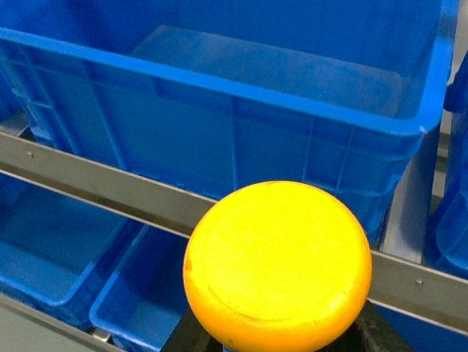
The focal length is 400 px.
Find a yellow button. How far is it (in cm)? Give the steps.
Position in the image: (278, 260)
Edges: (184, 270), (370, 270)
Size in pixels = 370 − 184 = 186 px
Real size ≈ 3.5 cm
Distance from the camera = focal length × real size ÷ size in pixels = 400 × 3.5 ÷ 186 = 7.5 cm
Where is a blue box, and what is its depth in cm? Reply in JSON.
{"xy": [133, 83], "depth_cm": 31.8}
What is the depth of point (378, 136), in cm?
26.5
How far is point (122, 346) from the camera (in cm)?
78.1
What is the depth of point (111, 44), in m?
0.542
